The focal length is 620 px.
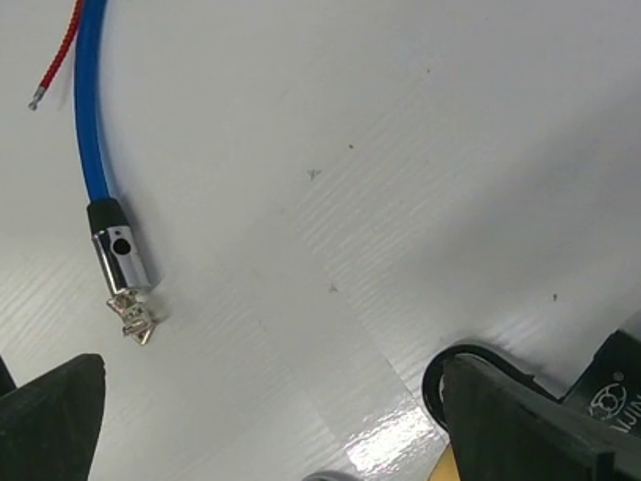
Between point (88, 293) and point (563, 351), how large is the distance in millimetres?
283

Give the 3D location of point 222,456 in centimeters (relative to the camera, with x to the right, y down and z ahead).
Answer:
(-5.7, 12.5, 34.5)

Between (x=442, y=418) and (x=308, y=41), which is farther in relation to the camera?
(x=308, y=41)

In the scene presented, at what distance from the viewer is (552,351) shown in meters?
0.28

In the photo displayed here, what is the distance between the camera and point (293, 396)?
32.8 centimetres

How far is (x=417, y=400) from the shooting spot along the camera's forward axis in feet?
0.99

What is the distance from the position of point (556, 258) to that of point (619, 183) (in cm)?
4.0

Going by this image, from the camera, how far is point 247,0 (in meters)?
0.35

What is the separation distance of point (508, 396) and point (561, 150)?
0.639 feet

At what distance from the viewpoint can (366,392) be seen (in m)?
0.31

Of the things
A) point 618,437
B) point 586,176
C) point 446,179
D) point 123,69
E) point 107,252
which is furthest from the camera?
point 123,69

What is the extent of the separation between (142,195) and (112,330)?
0.290ft

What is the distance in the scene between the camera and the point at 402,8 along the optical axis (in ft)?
1.03

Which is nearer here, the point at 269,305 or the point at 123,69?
the point at 269,305

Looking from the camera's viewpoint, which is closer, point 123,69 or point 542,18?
point 542,18

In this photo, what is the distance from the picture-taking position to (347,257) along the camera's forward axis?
319mm

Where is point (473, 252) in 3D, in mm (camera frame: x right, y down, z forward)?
(71, 6, 295)

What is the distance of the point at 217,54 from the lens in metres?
0.36

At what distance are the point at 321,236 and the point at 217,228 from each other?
0.213 ft

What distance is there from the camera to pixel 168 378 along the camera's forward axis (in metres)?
0.36

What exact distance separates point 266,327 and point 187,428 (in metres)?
0.08

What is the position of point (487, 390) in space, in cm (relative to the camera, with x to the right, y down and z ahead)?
(3.3, 2.9, 12.0)

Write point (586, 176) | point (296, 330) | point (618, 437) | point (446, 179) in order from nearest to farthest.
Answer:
point (618, 437) < point (586, 176) < point (446, 179) < point (296, 330)
